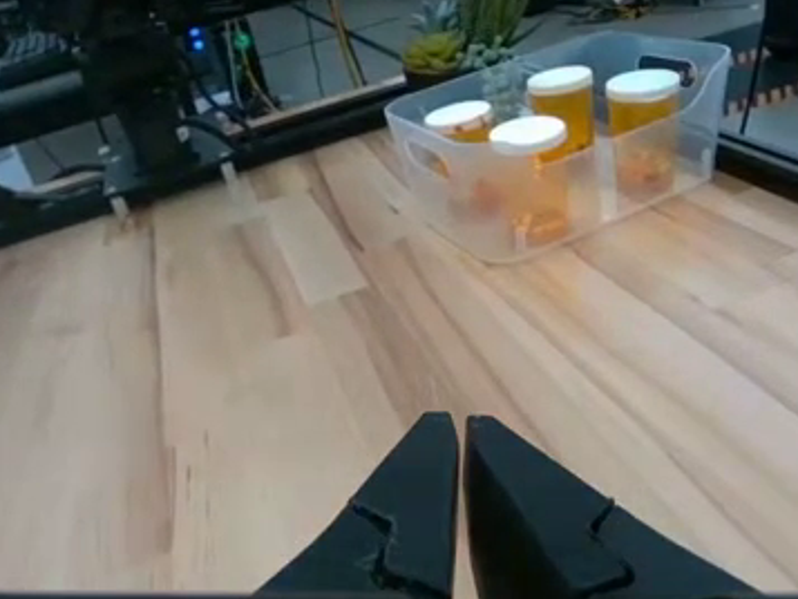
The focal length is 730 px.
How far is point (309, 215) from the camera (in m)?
0.576
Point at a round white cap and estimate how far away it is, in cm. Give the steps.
Location: (642, 86)
Edges: (606, 86), (678, 86)
Size in pixels = 678 - 606 = 72 px
Actual size ≈ 4.4 cm
Depth = focal length × actual size / size in pixels = 730 × 4.4 / 72 = 44.6 cm
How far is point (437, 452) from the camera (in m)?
0.089
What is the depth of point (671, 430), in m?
0.300
